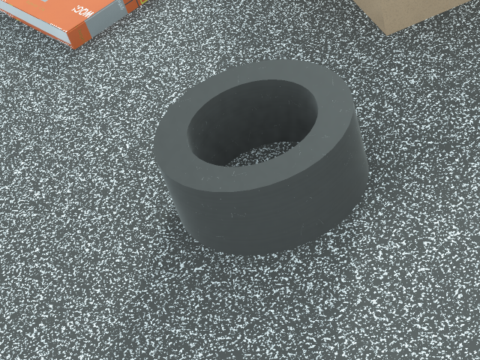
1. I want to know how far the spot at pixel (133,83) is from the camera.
It's about 28.0 inches away.
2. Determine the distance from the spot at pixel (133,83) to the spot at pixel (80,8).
I get 4.2 inches.
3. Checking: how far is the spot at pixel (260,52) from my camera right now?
The camera is 27.5 inches from the spot at pixel (260,52).
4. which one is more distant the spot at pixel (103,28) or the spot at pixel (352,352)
Probably the spot at pixel (103,28).
